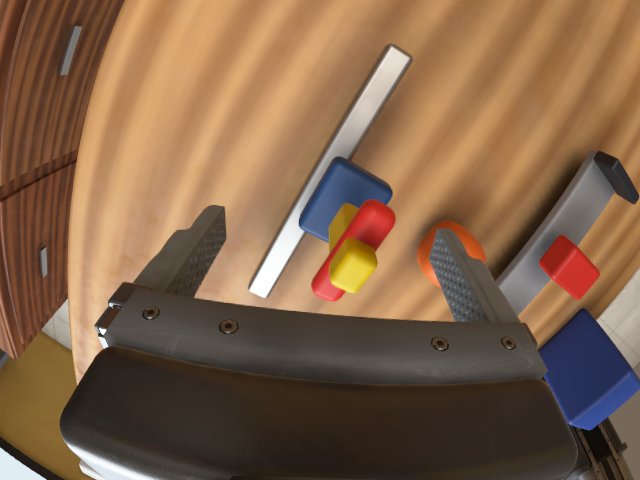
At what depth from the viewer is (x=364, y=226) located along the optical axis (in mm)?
143

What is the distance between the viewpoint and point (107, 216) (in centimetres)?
27.6

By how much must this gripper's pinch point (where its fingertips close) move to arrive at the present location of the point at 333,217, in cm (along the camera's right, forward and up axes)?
(0.3, 4.3, 1.1)

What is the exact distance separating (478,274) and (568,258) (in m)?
0.153

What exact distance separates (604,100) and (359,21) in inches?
10.06

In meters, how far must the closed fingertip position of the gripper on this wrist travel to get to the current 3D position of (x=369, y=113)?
0.087

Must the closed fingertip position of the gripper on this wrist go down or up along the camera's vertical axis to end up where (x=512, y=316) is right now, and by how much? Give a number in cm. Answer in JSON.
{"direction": "down", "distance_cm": 3.1}

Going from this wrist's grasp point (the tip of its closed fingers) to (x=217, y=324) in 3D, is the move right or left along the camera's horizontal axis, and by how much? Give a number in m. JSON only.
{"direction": "left", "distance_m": 0.030}

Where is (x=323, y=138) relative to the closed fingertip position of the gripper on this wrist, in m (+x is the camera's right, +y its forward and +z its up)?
(-0.003, 0.078, 0.076)

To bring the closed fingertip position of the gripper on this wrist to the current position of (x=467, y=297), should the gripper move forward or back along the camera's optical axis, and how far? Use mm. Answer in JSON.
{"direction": "back", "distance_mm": 47}

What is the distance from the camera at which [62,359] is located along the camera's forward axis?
1.508 meters

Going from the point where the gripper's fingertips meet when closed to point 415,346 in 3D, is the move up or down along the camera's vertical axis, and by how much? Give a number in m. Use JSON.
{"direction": "down", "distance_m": 0.029}

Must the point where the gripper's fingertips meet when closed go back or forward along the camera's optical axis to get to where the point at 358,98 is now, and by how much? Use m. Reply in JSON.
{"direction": "forward", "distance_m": 0.024}

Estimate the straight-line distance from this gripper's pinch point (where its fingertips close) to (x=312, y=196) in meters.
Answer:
0.051

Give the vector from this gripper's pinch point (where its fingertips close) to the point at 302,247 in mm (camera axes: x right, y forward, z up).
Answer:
(-21, 125, -10)

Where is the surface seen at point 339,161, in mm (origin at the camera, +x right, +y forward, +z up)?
(12, 191, 48)

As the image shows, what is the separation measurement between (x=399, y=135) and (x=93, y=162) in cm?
28.4

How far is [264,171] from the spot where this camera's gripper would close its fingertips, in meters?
0.117

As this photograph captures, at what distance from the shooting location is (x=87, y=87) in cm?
74.0

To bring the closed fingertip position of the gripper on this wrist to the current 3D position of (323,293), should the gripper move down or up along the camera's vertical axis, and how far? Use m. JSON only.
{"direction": "down", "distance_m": 0.031}
